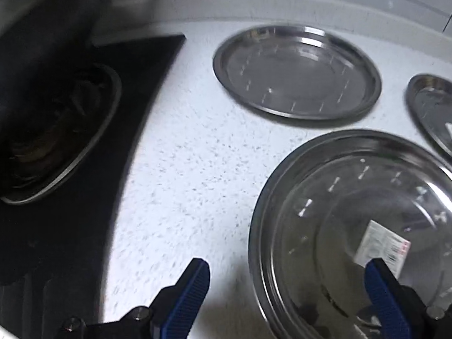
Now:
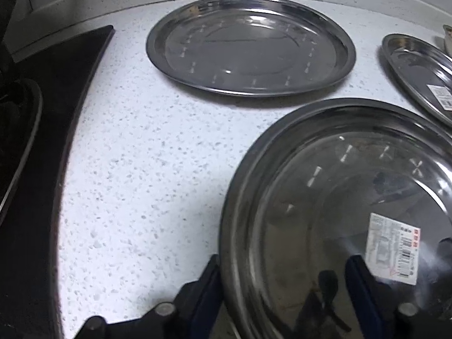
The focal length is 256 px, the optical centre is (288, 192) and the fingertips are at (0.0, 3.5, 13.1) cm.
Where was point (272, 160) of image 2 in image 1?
[302, 168]
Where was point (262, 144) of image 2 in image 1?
[295, 156]
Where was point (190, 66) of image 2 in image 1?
[246, 84]
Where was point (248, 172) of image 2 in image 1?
[281, 174]
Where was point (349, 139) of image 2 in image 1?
[368, 162]
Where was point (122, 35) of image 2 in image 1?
[193, 45]
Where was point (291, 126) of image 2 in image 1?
[318, 146]
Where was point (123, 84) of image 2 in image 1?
[191, 89]
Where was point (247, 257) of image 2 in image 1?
[271, 234]
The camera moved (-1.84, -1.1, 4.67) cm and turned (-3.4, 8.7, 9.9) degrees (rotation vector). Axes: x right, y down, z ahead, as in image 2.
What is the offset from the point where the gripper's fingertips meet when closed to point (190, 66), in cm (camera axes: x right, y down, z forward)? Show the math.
In image 1: (246, 84)
Lens distortion: too large to triangulate
Depth by eye ~ 16.9 cm
Right of the camera ~ -7.5 cm
Down from the camera ~ -9.6 cm
From the fingertips = (right, down, depth) - fingertips = (-7.5, -9.6, 16.9) - (0.0, 3.5, 13.1) = (-7.5, -13.1, 3.8) cm
Is that point where the fingertips would close? no
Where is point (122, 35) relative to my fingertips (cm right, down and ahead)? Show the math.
In image 1: (193, 45)
Lens distortion: too large to triangulate
Depth by eye ~ 18.0 cm
Right of the camera ~ -16.7 cm
Down from the camera ~ -15.8 cm
From the fingertips = (right, down, depth) - fingertips = (-16.7, -15.8, 18.0) - (0.0, 3.5, 13.1) = (-16.7, -19.3, 4.9) cm
Is that point where the fingertips would close? no
